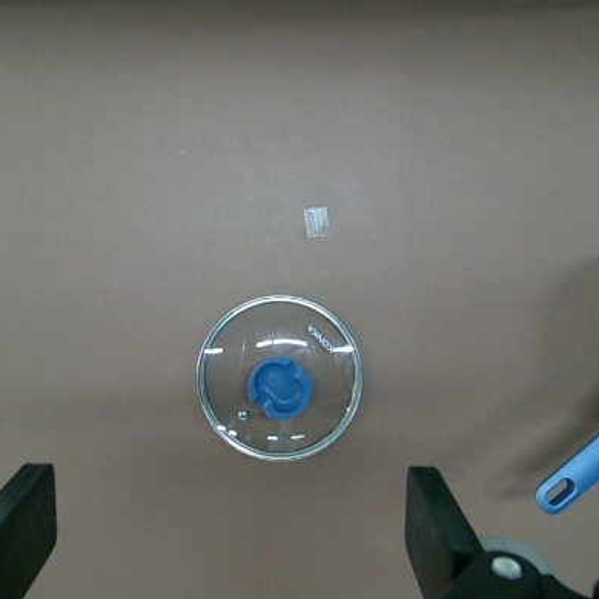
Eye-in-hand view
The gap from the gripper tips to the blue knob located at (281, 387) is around 0.422 metres.
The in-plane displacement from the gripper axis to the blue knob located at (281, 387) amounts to 0.020 metres to the right and 0.106 metres down.
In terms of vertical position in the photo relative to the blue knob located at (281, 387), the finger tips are further down.
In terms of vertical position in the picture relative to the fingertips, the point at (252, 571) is further down.
